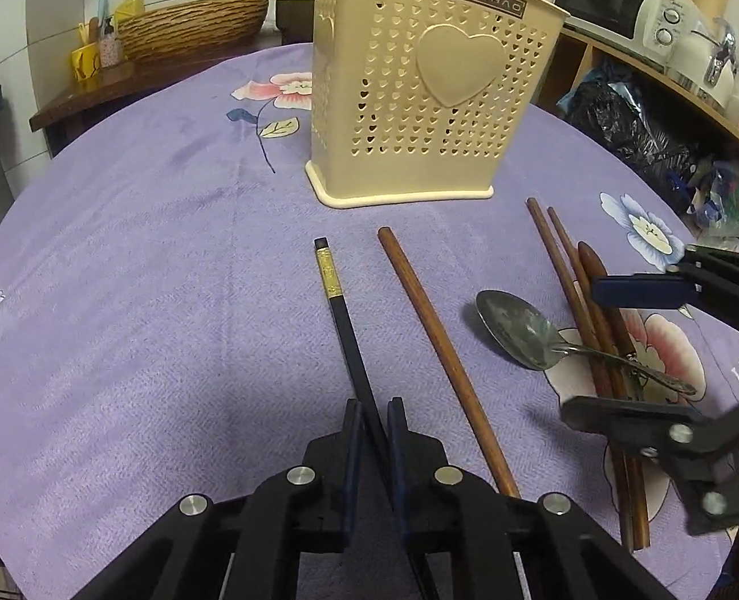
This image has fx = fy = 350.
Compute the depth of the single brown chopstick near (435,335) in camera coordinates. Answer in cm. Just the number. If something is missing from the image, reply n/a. 15.3
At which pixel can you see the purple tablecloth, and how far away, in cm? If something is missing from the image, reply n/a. (146,280), 15.3 cm
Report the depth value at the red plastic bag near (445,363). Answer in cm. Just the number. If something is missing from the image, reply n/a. n/a
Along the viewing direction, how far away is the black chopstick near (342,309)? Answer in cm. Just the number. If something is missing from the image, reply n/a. 15.6
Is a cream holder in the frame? yes
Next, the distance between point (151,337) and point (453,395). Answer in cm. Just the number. 13.4
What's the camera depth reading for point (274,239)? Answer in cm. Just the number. 18.3
